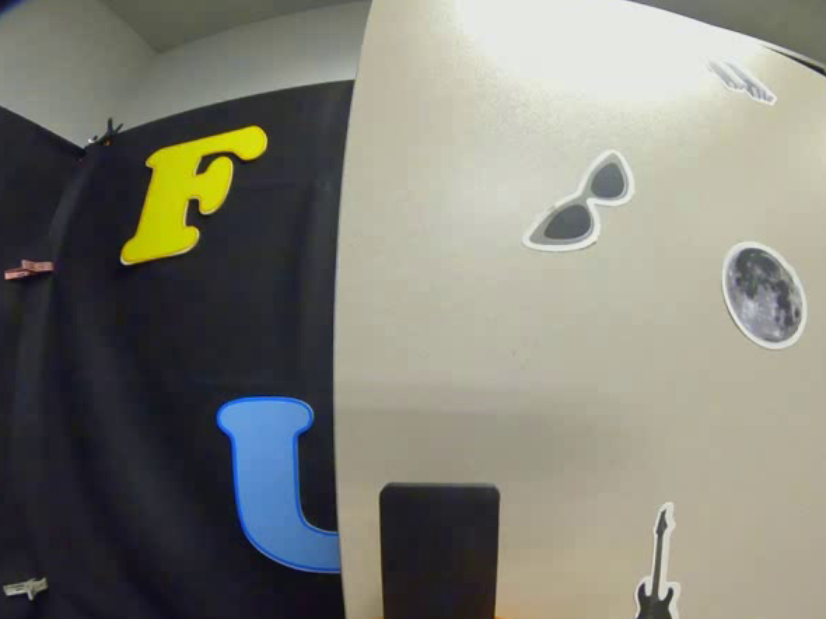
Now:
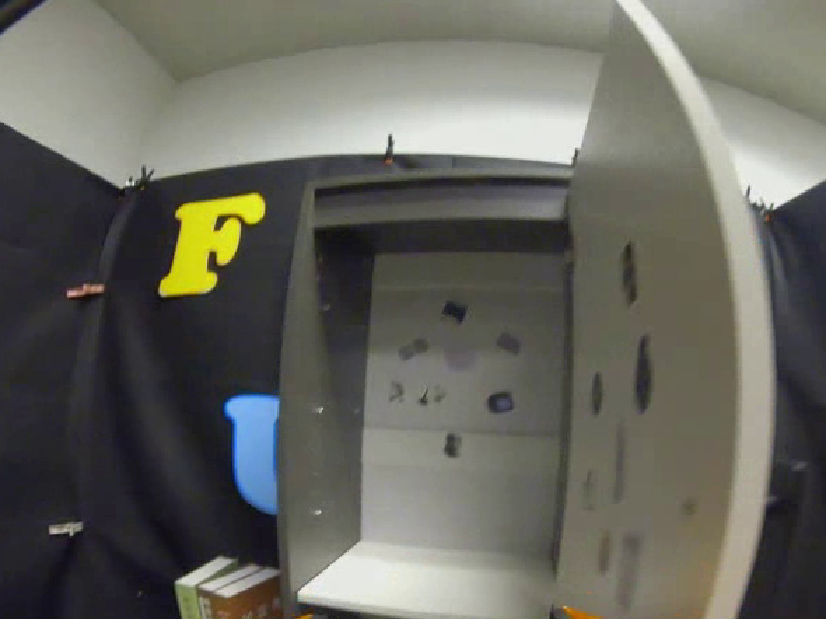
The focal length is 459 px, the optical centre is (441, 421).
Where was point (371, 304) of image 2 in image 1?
hidden
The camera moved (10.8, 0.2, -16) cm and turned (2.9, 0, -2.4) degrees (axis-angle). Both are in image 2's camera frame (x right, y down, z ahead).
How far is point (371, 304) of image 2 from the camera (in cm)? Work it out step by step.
In image 1: hidden, so can't triangulate
Estimated depth ≈ 78.9 cm
